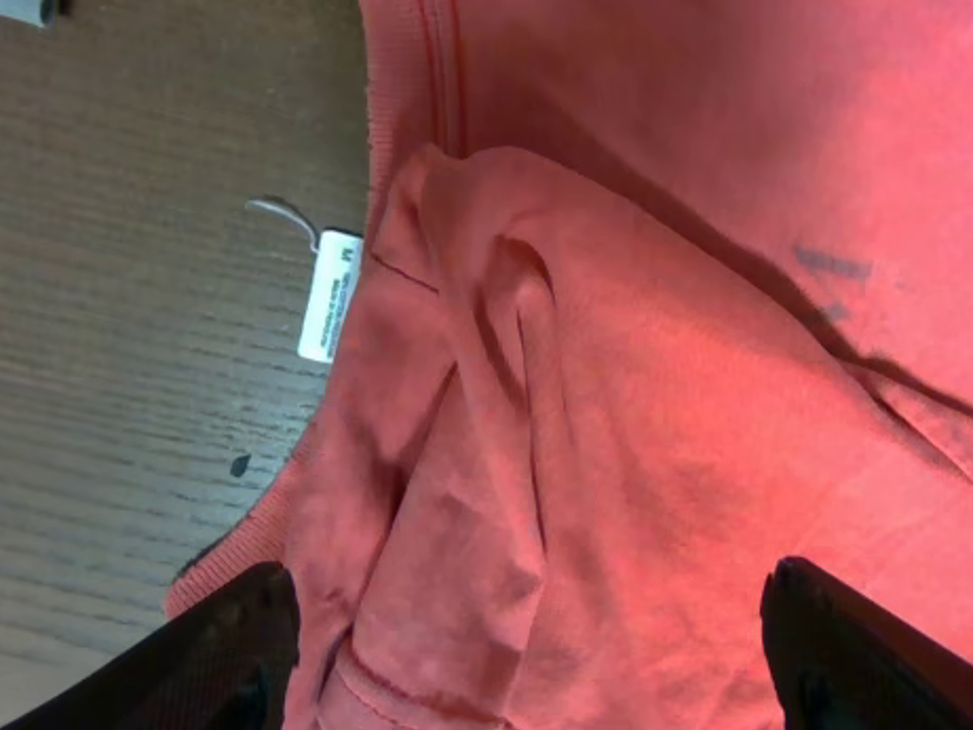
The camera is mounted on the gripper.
Along the approach axis only, how far from the fingertips to the white label at pixel x=332, y=296? 86mm
Which way should you move, and how far in each direction, so you point directly at the white label at pixel x=332, y=296? left by 49mm / up by 11mm
Is the robot's tool lined up with the shirt at pixel x=697, y=397, allowing 20mm of error? nope
what's the forward distance to the shirt at pixel x=697, y=397 from the fingertips along the gripper's pointing direction 77mm
